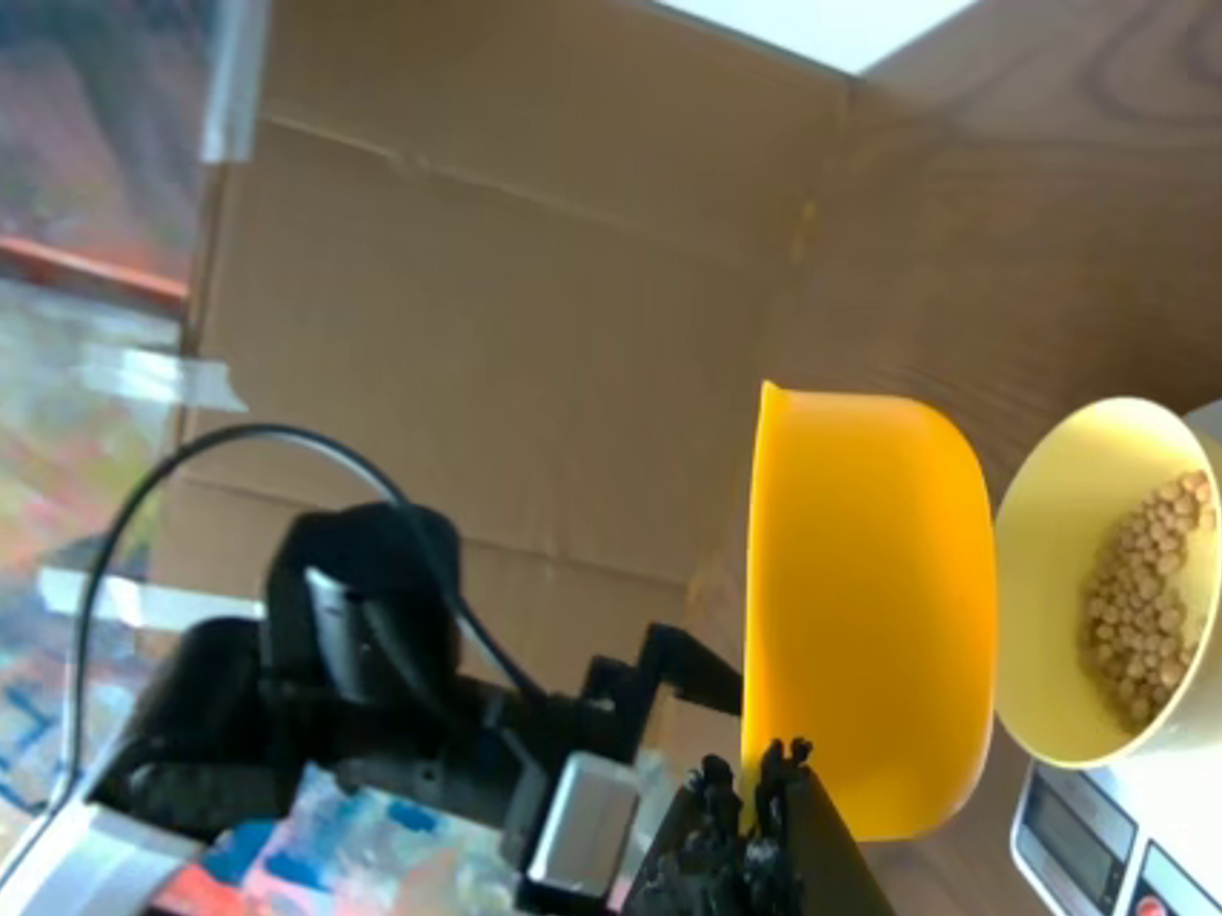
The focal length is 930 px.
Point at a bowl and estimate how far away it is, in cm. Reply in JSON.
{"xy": [1120, 445], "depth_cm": 32.2}
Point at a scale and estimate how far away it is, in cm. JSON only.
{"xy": [1217, 860], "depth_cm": 29.7}
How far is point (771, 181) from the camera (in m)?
1.026
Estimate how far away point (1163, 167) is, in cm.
44.6
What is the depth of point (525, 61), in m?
0.946
